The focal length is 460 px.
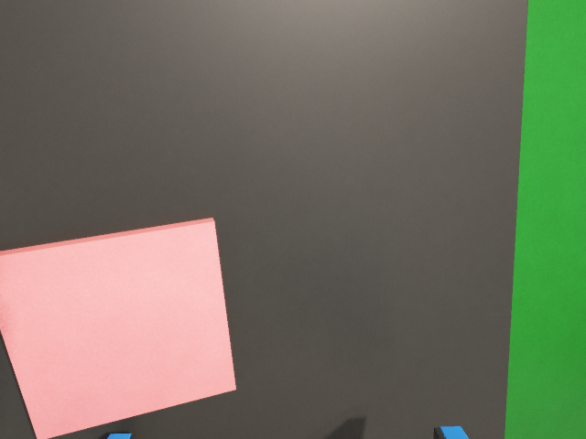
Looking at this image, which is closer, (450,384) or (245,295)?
(245,295)

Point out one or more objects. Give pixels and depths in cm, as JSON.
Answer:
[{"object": "tile", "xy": [115, 325], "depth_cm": 14.0}]

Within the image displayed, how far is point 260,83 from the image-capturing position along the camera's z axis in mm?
133

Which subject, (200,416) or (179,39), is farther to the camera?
(200,416)

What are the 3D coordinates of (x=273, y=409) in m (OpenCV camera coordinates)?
(-0.008, 0.072, 0.174)

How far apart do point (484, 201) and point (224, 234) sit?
3.88 inches

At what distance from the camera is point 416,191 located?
0.162 metres

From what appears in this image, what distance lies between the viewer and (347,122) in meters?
0.146

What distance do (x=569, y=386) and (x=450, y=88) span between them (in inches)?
55.80

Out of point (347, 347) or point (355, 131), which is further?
point (347, 347)

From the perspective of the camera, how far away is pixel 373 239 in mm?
163

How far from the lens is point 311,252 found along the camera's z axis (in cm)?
15.7

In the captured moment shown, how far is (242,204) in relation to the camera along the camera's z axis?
5.66 inches

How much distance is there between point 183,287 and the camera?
14.3 centimetres

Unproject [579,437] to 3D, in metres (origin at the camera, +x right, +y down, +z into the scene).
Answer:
(0.853, 0.651, 1.362)

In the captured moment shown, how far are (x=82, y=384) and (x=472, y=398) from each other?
0.536ft

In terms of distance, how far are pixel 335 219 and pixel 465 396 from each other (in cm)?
11.3

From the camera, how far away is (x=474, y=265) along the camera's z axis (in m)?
0.182
